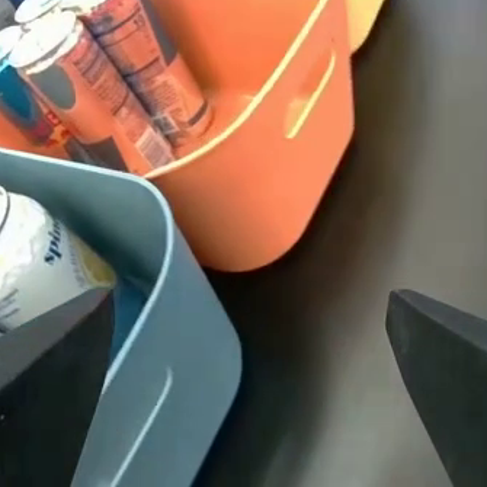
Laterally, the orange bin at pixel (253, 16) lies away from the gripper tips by 20 mm right.
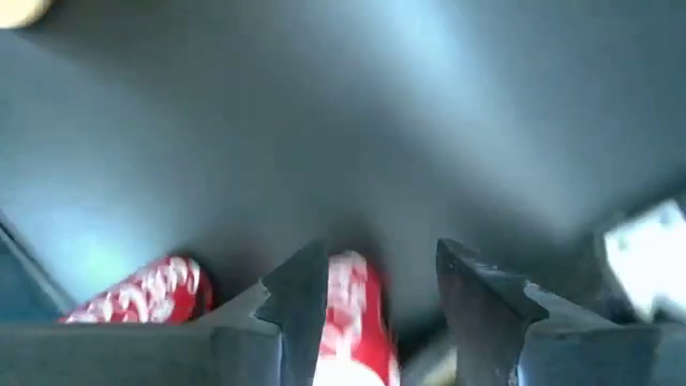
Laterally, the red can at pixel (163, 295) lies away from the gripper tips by 134 mm left.
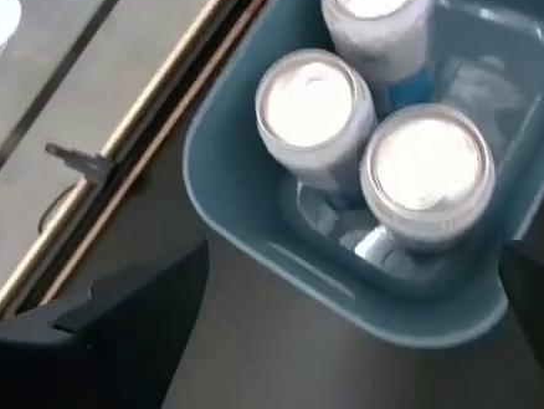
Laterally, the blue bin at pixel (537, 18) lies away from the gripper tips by 158 mm right.
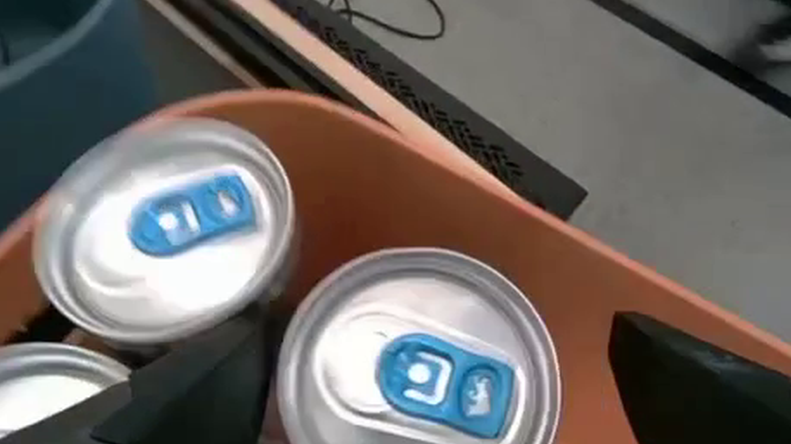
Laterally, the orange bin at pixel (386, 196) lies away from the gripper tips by 12 mm left.
